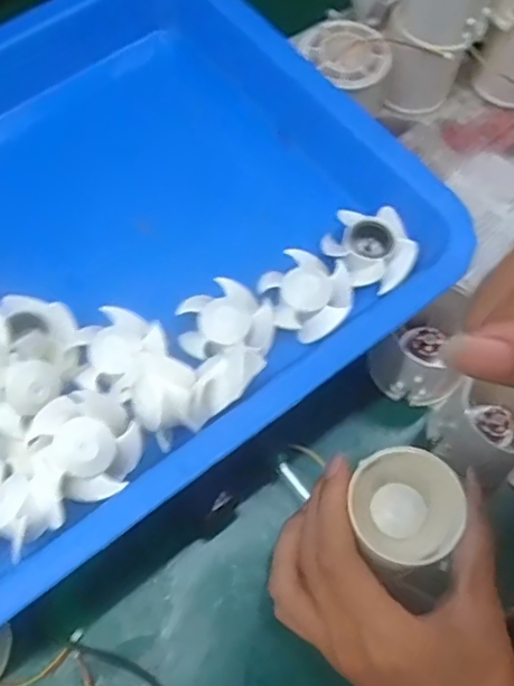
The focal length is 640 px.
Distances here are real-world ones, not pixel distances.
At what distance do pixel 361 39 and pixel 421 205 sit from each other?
159 mm

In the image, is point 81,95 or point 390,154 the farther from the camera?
point 81,95

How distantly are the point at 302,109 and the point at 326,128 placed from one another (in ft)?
0.06

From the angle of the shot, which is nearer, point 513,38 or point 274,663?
point 274,663

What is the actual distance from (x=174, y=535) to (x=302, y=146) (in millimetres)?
224

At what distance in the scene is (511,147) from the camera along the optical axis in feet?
1.49

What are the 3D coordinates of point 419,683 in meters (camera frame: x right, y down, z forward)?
(0.066, 0.138, 0.246)

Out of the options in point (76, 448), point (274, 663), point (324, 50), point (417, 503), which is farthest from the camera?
point (324, 50)

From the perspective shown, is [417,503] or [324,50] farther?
[324,50]

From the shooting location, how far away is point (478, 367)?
0.609 feet

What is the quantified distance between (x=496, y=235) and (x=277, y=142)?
16.0 centimetres

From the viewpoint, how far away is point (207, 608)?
31.6cm

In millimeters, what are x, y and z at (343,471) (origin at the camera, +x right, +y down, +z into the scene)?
(37, 55, 268)

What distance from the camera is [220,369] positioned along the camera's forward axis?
0.27 m

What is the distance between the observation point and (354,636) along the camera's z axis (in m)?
0.25

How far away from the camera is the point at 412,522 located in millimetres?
275

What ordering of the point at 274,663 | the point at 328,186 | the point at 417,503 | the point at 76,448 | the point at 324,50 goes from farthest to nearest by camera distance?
the point at 324,50
the point at 328,186
the point at 274,663
the point at 417,503
the point at 76,448

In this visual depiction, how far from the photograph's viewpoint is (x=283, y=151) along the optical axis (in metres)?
0.37

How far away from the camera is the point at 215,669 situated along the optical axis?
0.30 metres

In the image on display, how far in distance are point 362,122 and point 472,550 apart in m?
0.21

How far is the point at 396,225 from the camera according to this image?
0.33 metres

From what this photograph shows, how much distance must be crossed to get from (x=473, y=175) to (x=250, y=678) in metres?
0.35

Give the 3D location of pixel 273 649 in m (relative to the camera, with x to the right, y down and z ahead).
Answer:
(0.009, 0.157, 0.310)
